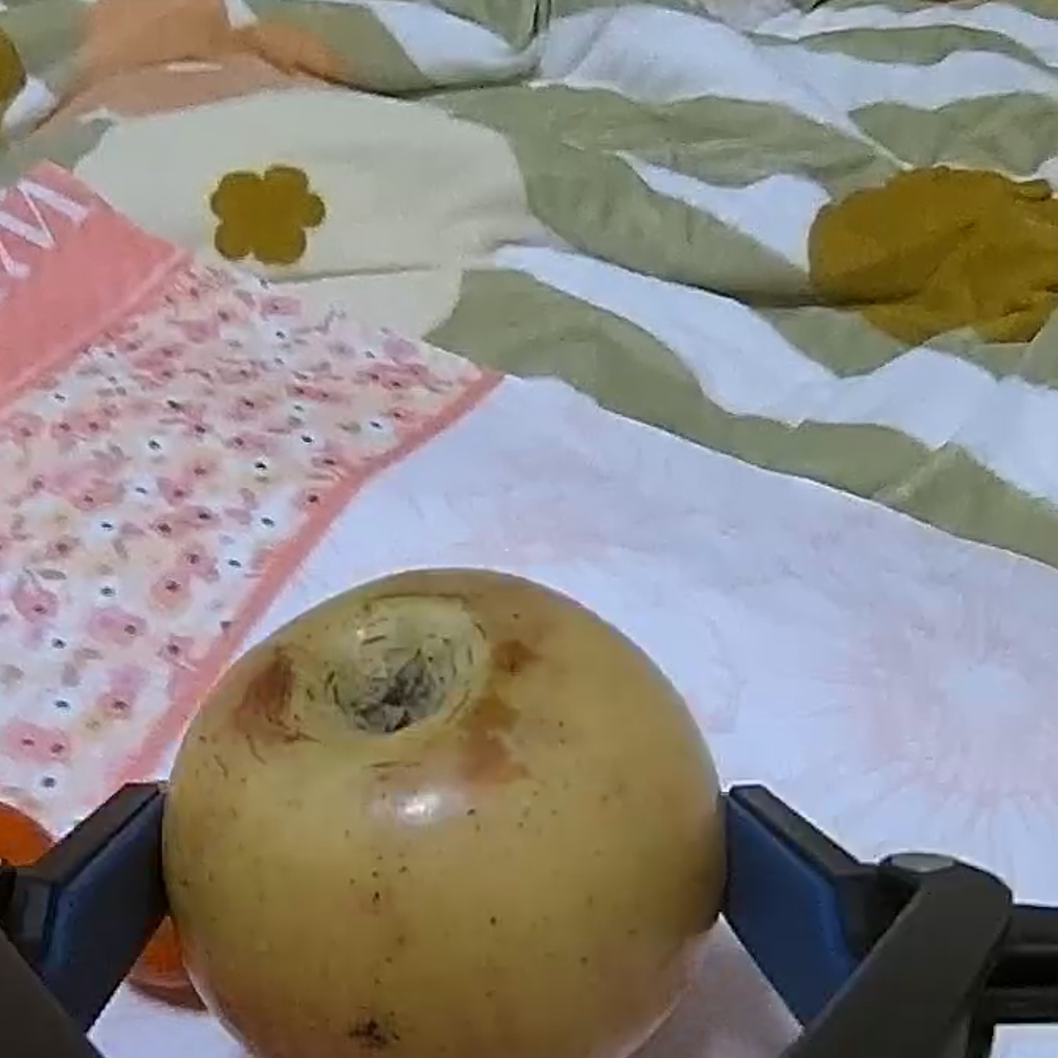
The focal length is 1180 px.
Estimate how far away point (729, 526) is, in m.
0.261
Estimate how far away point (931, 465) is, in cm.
44.0
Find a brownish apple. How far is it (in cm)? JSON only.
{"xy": [441, 810], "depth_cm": 10.9}
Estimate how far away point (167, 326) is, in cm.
34.4
